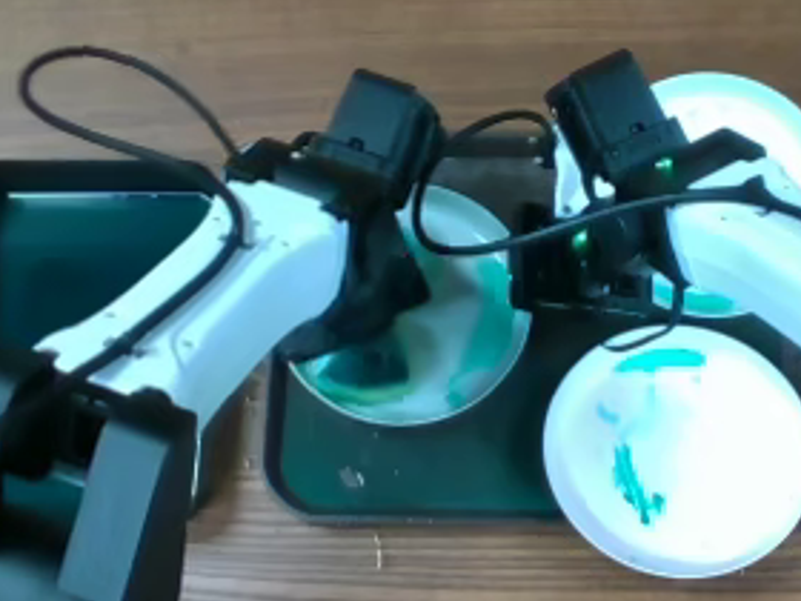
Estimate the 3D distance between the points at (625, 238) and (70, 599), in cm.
35.3
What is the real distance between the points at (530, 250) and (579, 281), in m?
0.04
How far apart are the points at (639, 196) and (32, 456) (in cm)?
33.9
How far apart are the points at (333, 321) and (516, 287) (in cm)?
12.4
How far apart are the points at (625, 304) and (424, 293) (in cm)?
13.7
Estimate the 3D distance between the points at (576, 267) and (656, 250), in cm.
12.4
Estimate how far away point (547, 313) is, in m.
0.86
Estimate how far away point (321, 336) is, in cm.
81.8
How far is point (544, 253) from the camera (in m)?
0.85
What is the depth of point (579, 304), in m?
0.85
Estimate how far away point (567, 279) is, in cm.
84.1
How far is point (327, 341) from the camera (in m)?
0.82
